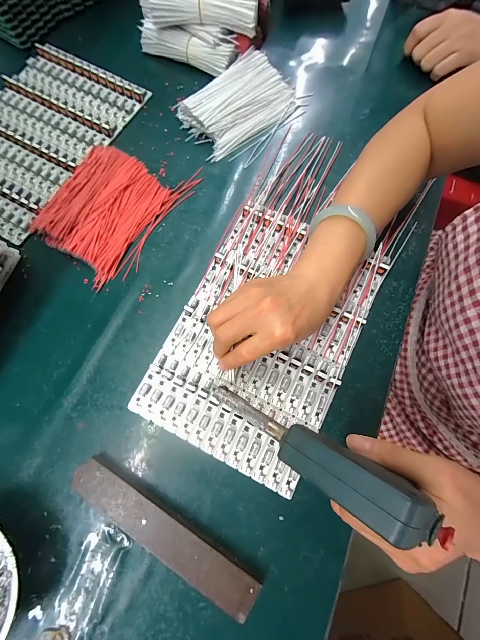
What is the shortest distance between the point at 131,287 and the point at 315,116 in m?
0.356

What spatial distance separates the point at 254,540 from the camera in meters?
0.235

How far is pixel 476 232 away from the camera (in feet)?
0.747

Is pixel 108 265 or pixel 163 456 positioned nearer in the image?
pixel 163 456

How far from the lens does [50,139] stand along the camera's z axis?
1.261 feet

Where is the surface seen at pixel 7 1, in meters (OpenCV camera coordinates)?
(-0.345, -0.465, 0.408)

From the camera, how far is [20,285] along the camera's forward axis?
0.311 m

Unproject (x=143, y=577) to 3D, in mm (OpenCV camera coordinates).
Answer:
(-92, 245, 219)

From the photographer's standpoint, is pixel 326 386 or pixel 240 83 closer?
pixel 326 386

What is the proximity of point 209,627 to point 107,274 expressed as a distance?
14.87 inches

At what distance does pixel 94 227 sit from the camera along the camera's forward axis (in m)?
0.324

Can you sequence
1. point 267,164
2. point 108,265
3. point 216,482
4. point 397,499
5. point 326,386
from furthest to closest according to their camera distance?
point 267,164
point 108,265
point 326,386
point 216,482
point 397,499

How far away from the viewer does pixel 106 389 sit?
0.893 ft

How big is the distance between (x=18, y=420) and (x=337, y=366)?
1.156ft

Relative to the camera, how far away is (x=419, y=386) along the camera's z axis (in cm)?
33.2

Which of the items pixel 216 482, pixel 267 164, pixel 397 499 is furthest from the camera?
pixel 267 164

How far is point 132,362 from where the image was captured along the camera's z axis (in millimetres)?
284

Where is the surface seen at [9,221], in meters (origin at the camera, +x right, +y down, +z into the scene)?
(-0.298, -0.124, 0.330)

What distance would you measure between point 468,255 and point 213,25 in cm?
45.5

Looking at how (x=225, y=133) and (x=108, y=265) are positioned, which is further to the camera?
(x=225, y=133)

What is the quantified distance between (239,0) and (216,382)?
0.506m

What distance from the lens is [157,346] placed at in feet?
0.953

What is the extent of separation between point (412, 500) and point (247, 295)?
6.86 inches
